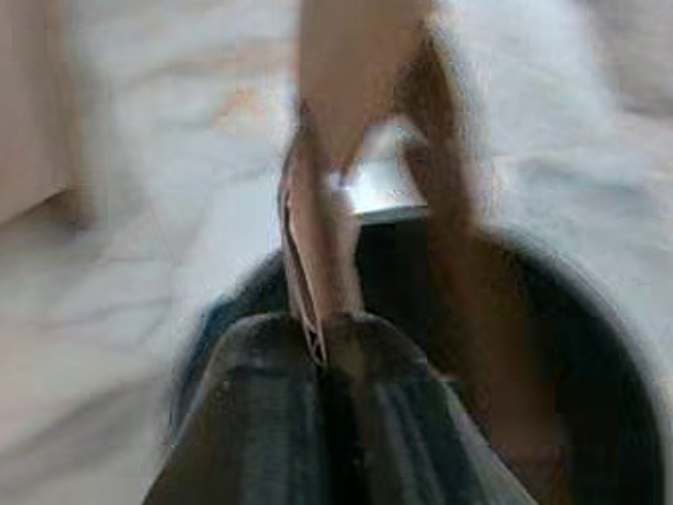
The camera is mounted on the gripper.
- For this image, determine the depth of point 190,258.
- About 0.811 m.
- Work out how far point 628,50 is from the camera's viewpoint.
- 1.009 m or so.
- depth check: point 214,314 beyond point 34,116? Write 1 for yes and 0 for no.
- 0
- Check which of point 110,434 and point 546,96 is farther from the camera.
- My answer is point 546,96.
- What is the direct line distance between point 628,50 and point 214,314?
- It comes to 0.708 m.
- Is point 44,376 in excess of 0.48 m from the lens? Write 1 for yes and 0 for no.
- 1
